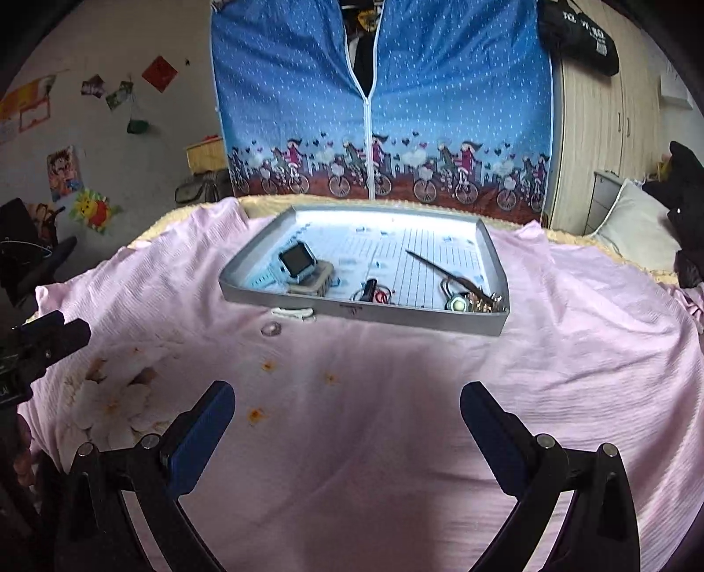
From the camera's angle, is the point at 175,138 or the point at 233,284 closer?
the point at 233,284

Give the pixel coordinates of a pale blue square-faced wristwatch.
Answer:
(297, 262)

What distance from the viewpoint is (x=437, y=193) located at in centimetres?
97.9

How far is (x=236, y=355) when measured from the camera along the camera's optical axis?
0.227m

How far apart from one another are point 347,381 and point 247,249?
268 mm

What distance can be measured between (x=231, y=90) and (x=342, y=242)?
118.4 cm

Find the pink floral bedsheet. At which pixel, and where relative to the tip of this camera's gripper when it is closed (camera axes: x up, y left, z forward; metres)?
(396, 418), offset (-0.047, -0.035, 0.058)

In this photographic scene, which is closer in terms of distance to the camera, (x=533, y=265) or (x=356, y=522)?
(x=356, y=522)

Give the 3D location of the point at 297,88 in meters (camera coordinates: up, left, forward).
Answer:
(0.913, 0.212, 0.847)

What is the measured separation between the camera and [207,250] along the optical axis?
0.409 m

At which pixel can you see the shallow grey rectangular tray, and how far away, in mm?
(495, 264), 311 mm

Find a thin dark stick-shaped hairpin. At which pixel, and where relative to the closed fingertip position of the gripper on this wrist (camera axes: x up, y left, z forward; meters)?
(440, 271), offset (0.081, -0.116, 0.196)

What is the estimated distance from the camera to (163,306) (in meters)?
0.296

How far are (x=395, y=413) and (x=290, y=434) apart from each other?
0.260ft

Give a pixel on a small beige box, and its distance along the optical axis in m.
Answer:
(313, 281), 0.300 m

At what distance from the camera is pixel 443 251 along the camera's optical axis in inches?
14.91

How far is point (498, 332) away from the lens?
247 millimetres

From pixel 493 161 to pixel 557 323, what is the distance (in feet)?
2.881

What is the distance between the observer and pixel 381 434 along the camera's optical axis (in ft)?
0.570

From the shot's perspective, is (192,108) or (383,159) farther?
(192,108)

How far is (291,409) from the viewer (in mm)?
180

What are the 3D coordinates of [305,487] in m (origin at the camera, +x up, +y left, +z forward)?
(-0.108, 0.025, 0.134)

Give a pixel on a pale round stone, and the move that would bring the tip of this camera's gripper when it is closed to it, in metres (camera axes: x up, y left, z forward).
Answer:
(457, 305), offset (0.038, -0.115, 0.140)
